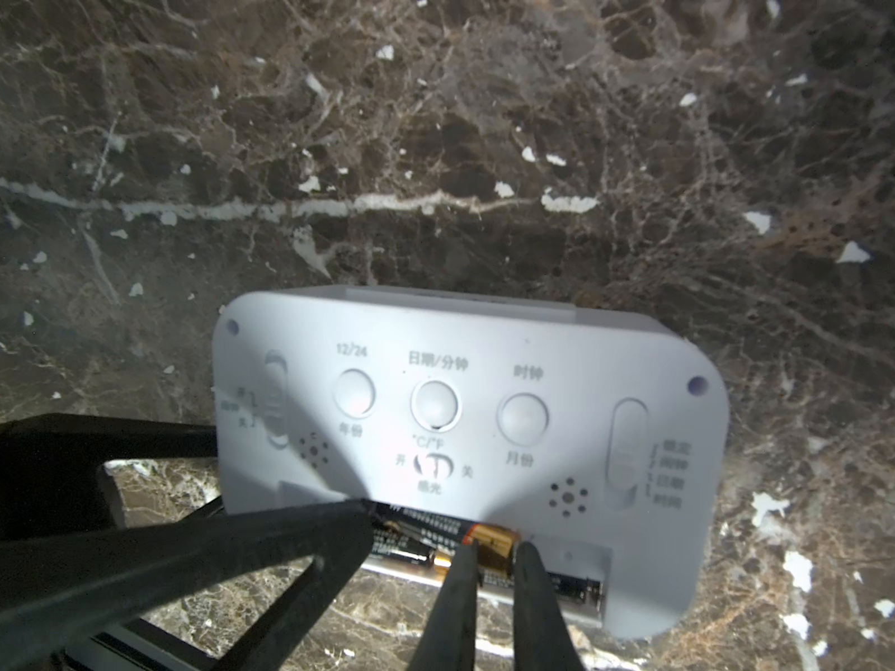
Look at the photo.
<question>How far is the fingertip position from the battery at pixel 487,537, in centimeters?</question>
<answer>Around 0.6 centimeters to the battery at pixel 487,537.</answer>
